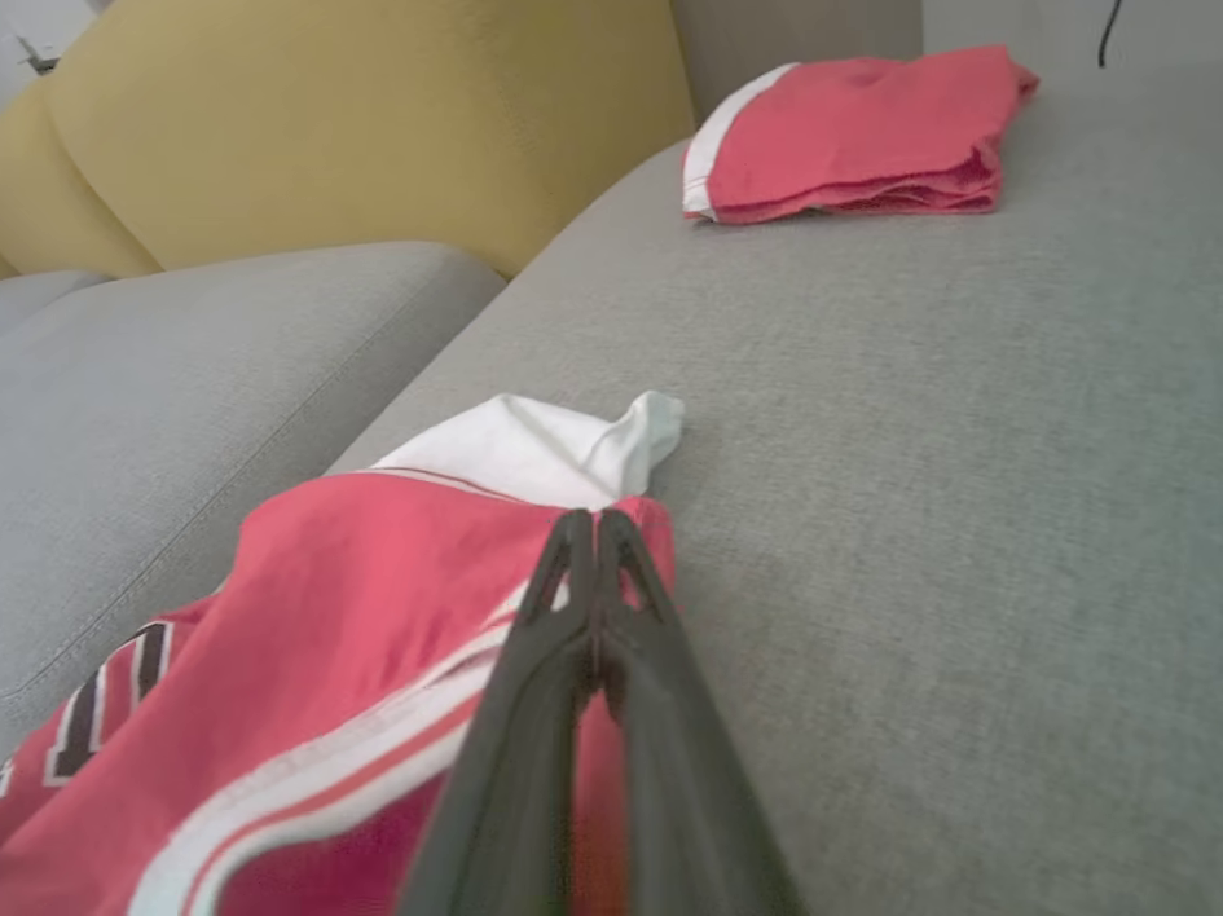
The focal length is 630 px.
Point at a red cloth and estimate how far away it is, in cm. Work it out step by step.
Location: (865, 135)
Edge pixels: (692, 143), (1005, 128)
Size in the image = √((1005 - 692)² + (143 - 128)²) = 313 px
Actual size ≈ 14.5 cm
Depth = focal length · actual size / size in the image = 630 · 14.5 / 313 = 29.2 cm
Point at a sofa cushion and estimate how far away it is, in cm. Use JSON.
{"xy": [1037, 484], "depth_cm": 17.3}
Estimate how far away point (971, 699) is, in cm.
14.1
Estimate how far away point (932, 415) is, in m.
0.200
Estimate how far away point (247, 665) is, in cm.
14.1
